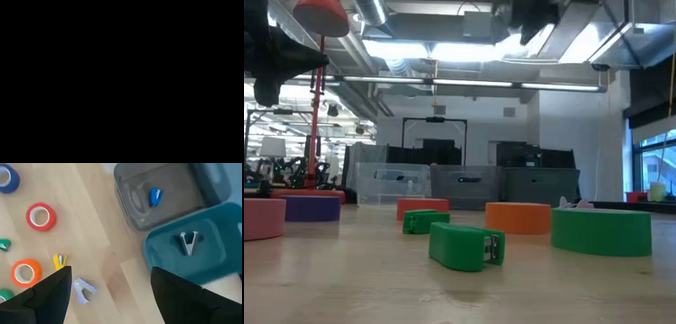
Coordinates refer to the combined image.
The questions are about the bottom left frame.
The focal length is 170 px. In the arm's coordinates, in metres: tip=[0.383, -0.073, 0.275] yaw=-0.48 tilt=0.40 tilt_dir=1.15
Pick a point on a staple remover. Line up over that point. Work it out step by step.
Staple remover: pixel (188, 247)
Spot straight below the gripper: (104, 258)
Gap right in the picture ≈ 0.185 m
Gap up in the picture ≈ 0.024 m
Picture right, in the arm's axes = (cos(yaw), sin(yaw)) = (cos(-0.48), sin(-0.48)) = (0.887, -0.462)
Picture up, in the arm's axes = (-sin(yaw), cos(yaw)) = (0.462, 0.887)
Move = gap right × picture right + gap up × picture up = 0.185 × (0.887, -0.462) + 0.024 × (0.462, 0.887) = (0.175, -0.064) m
Goal = tip + move = (0.383, -0.073) + (0.175, -0.064) = (0.558, -0.137) m
Length of the move = √(0.175² + (-0.064)²) = 0.186 m
Lined up to begin with (within 0.02 m)? 0.186 ≥ 0.02, so no
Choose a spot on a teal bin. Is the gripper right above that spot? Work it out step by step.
Teal bin: pixel (203, 242)
Spot straight below the gripper: (104, 258)
Gap right in the picture ≈ 0.226 m
Gap up in the picture ≈ 0.036 m
Picture right, in the arm's axes = (cos(yaw), sin(yaw)) = (cos(-0.48), sin(-0.48)) = (0.887, -0.462)
Picture up, in the arm's axes = (-sin(yaw), cos(yaw)) = (0.462, 0.887)
Move = gap right × picture right + gap up × picture up = 0.226 × (0.887, -0.462) + 0.036 × (0.462, 0.887) = (0.217, -0.072) m
Goal = tip + move = (0.383, -0.073) + (0.217, -0.072) = (0.600, -0.145) m
Length of the move = √(0.217² + (-0.072)²) = 0.229 m
Lined up (within 0.02 m)? 0.229 ≥ 0.02, so no
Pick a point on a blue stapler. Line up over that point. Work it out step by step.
Blue stapler: pixel (155, 195)
Spot straight below the gripper: (104, 258)
Gap right in the picture ≈ 0.111 m
Gap up in the picture ≈ 0.138 m
Picture right, in the arm's axes = (cos(yaw), sin(yaw)) = (cos(-0.48), sin(-0.48)) = (0.887, -0.462)
Picture up, in the arm's axes = (-sin(yaw), cos(yaw)) = (0.462, 0.887)
Move = gap right × picture right + gap up × picture up = 0.111 × (0.887, -0.462) + 0.138 × (0.462, 0.887) = (0.162, 0.071) m
Goal = tip + move = (0.383, -0.073) + (0.162, 0.071) = (0.545, -0.002) m
Length of the move = √(0.162² + 0.071²) = 0.177 m
Lined up to begin with (within 0.02 m)? 0.177 ≥ 0.02, so no
